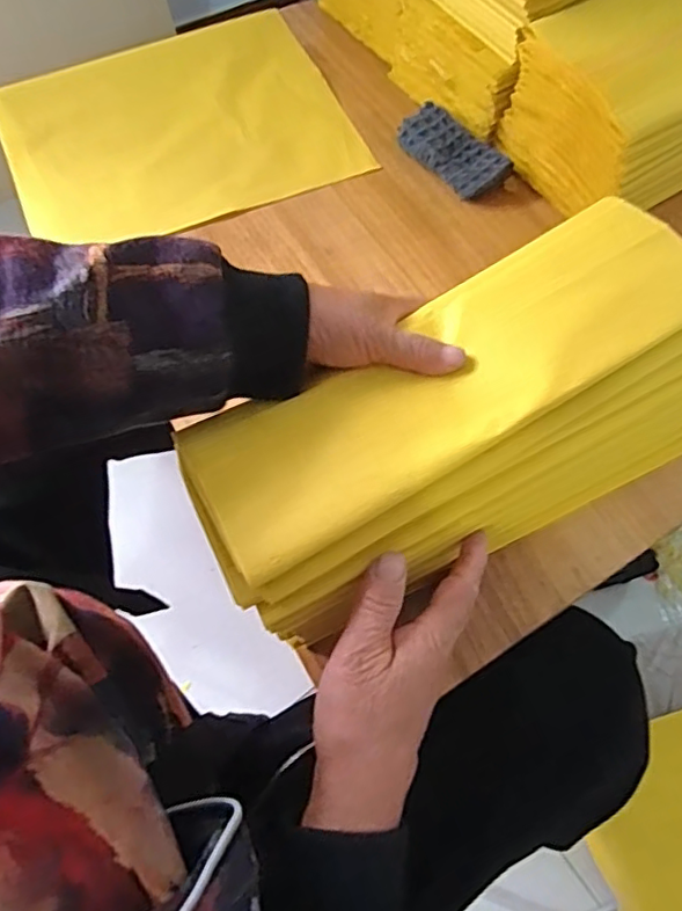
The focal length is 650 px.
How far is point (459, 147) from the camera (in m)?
0.584
